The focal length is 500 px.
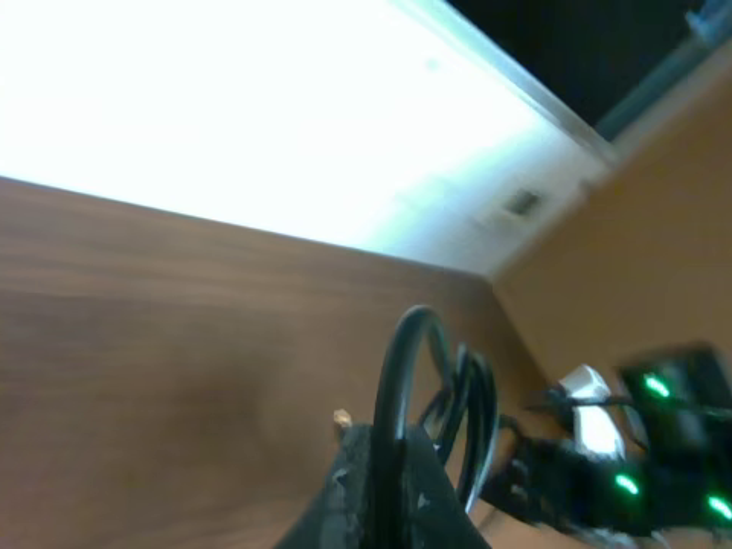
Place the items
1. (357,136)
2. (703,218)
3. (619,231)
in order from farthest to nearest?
1. (619,231)
2. (703,218)
3. (357,136)

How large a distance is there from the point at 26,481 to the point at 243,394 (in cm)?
20.6

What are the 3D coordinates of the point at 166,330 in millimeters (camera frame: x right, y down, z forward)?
(-211, 59, 539)

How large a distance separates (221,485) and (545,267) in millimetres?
836

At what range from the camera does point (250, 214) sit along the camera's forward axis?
0.715 meters

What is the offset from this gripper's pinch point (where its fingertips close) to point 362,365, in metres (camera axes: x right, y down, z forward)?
(-0.009, 0.094, 0.604)

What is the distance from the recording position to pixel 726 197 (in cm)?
83.4

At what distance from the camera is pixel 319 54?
55.4cm

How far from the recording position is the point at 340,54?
56.3 centimetres

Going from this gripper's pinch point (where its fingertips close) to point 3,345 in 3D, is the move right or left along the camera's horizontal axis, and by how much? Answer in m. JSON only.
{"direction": "left", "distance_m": 0.309}

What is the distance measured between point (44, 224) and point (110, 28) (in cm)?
21.2

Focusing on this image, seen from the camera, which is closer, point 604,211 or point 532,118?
point 532,118

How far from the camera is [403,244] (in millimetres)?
930

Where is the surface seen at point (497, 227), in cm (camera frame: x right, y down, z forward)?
(27.5, -9.7, 101.4)

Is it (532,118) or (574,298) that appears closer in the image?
(532,118)

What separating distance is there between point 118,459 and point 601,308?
2.899ft

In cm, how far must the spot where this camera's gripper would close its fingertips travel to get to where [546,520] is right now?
34.6

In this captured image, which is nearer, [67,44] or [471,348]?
[67,44]

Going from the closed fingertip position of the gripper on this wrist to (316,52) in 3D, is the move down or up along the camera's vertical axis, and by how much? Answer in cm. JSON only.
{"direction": "up", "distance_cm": 27.9}

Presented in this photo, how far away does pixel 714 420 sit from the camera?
313 mm

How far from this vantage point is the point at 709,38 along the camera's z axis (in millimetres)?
846

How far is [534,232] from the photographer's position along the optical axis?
1088 mm

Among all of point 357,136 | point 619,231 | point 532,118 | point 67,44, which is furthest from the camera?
point 619,231

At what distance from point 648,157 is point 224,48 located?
823mm

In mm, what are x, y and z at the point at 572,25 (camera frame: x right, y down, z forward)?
(351, -423, 815)

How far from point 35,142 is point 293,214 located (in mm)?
327

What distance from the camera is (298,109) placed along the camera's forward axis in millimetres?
601
